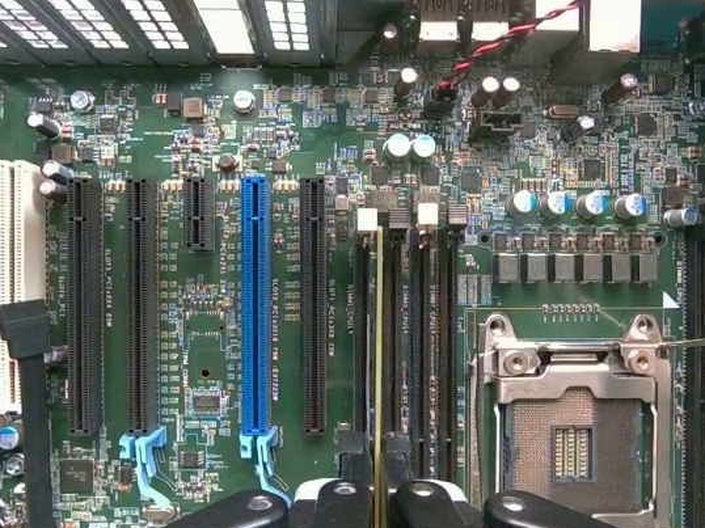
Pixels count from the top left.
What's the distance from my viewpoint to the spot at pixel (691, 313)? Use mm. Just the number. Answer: 195
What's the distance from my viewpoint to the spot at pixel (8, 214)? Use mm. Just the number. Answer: 172
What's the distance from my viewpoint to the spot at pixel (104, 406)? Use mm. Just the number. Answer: 185
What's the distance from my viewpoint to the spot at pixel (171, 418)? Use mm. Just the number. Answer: 187
